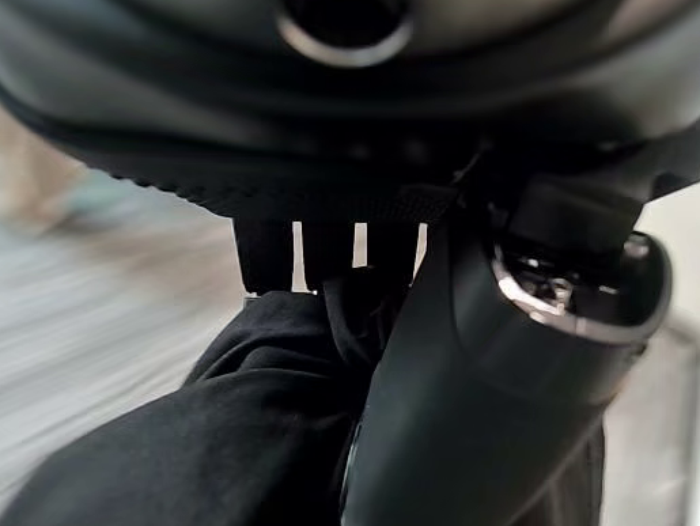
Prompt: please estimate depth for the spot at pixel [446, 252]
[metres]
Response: The spot at pixel [446, 252] sits about 0.061 m away.

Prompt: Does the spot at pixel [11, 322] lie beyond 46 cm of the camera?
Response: Yes.

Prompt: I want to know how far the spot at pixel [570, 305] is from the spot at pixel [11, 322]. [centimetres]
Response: They're about 85.9 cm apart.

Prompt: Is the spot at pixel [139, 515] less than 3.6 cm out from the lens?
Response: No.

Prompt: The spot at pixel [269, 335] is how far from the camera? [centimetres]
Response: Maybe 11.2 cm.

